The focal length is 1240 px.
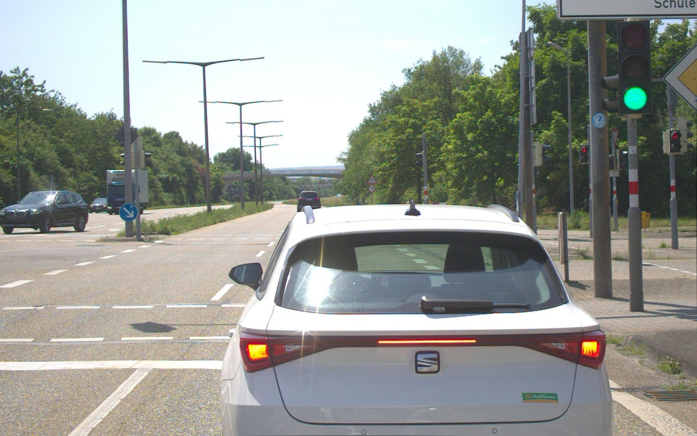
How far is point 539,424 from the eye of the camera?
4779 mm

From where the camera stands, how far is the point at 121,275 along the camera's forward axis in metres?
22.7

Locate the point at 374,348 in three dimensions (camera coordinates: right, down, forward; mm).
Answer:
(110, 514, 4778)

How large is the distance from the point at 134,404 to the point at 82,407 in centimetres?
37

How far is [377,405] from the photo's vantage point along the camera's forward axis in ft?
15.6

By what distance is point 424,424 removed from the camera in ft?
15.5

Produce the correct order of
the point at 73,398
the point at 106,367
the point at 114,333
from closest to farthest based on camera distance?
the point at 73,398 → the point at 106,367 → the point at 114,333

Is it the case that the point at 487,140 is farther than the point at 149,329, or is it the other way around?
the point at 487,140

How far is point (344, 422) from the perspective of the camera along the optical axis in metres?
4.74

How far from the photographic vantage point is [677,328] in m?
13.3

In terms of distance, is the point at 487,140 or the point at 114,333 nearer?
the point at 114,333

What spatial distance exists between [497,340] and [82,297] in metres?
13.9

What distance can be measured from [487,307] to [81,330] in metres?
9.50

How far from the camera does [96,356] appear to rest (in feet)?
37.7

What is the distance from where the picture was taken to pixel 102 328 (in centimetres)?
1389

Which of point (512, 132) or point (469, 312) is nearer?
point (469, 312)

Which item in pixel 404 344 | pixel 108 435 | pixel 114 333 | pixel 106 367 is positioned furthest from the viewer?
pixel 114 333

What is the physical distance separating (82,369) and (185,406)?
2.29 meters

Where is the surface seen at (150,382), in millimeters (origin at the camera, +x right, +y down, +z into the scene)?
(-1566, 1346, 9973)

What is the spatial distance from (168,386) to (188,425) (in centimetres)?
168

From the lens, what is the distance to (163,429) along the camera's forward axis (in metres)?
8.00

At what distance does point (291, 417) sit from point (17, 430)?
368cm

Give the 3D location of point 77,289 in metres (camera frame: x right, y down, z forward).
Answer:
(-4.19, 1.18, 19.44)
